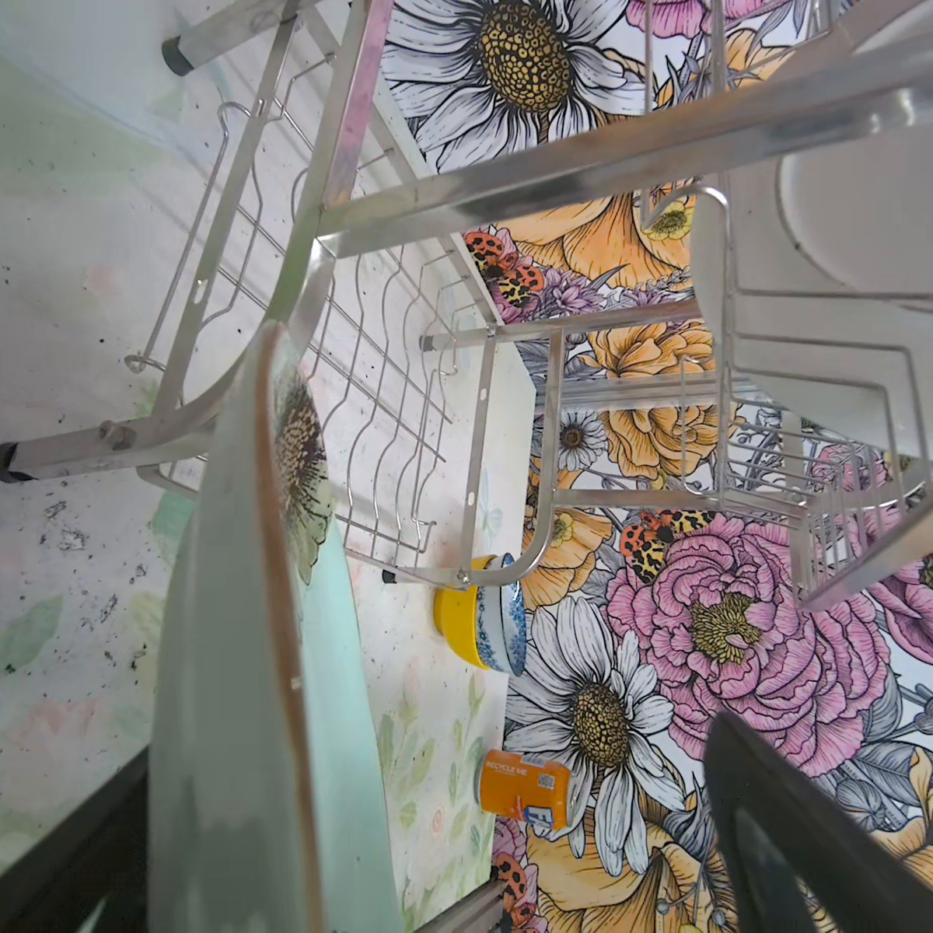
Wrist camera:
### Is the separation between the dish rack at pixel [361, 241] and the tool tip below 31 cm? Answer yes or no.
yes

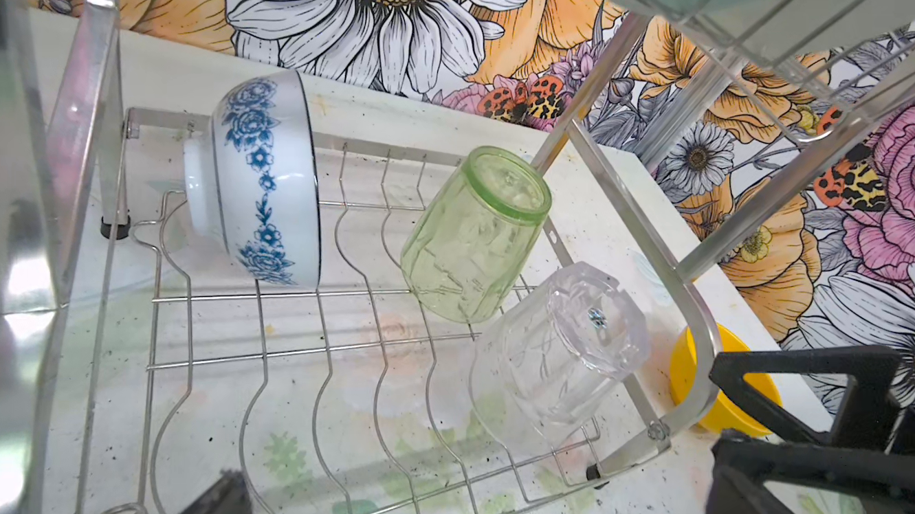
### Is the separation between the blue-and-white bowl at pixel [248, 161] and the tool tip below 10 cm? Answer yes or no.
no

